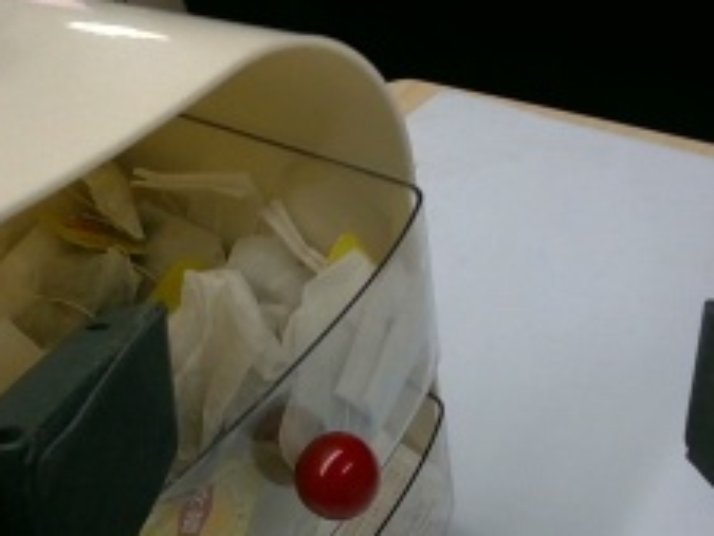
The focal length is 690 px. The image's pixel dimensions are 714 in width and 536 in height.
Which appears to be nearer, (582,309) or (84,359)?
(84,359)

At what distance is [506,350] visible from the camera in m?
0.34

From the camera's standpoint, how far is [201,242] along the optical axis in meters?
0.19

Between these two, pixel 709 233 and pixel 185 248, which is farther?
pixel 709 233

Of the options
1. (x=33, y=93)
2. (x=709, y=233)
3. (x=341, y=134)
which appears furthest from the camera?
(x=709, y=233)

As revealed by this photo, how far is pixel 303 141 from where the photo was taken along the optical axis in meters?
0.17

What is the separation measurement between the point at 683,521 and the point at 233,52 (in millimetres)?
243

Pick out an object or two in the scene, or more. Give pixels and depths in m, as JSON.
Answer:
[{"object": "red knob", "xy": [337, 474], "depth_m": 0.135}]

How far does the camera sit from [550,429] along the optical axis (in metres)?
0.30

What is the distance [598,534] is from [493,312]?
0.416ft

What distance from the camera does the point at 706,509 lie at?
25.9 cm

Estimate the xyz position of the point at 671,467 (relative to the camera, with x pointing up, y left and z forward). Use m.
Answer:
(-0.082, -0.129, 0.275)

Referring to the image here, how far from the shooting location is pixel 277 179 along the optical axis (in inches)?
7.16

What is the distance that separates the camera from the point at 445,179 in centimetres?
45.0

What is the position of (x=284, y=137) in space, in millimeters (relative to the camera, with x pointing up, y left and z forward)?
(33, 18, 175)

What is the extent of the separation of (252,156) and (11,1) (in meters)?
0.06

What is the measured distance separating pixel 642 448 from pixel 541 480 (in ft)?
0.15

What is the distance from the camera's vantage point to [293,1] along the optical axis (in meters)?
1.41
